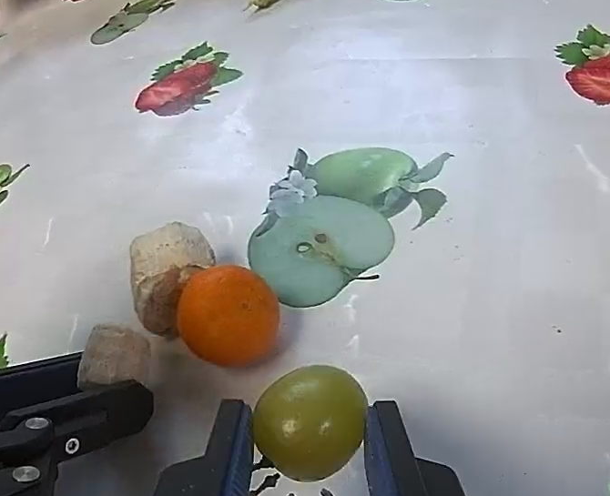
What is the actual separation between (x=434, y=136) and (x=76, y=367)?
18.5 cm

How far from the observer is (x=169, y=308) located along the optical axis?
0.198 m

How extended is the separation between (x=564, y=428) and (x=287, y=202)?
15.0cm

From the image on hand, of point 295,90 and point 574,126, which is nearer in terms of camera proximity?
point 574,126

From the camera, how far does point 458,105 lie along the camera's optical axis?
267mm

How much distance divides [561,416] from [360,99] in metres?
0.194

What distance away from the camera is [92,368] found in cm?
18.3

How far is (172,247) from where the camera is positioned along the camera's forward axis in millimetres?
204

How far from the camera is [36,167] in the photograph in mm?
335

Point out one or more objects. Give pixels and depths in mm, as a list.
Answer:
- green round fruit (310, 421): 120 mm

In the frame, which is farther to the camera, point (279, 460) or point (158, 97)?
point (158, 97)

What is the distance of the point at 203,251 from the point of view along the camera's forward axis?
0.208 metres

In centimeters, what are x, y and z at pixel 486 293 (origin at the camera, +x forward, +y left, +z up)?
(19.1, -6.4, -1.6)

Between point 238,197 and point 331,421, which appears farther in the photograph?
point 238,197

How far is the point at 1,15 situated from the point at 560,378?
75.7 cm

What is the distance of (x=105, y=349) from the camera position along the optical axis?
0.611 feet

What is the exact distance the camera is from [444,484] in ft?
0.287

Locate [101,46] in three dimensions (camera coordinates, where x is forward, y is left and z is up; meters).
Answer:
(0.452, 0.179, 0.180)
